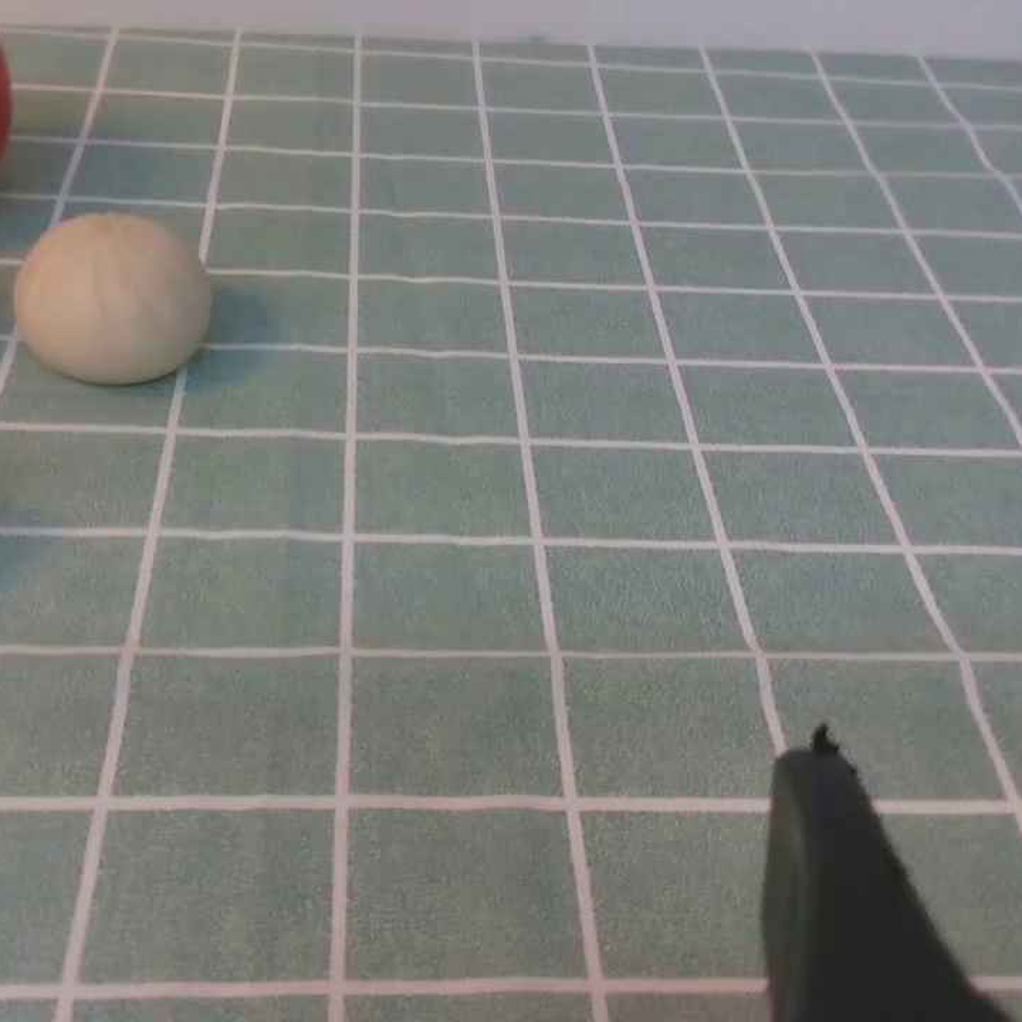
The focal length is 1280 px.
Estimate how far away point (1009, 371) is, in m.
0.396
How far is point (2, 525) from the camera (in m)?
0.320
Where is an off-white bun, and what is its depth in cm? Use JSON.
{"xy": [114, 286], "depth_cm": 34.3}
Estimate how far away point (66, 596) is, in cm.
30.5
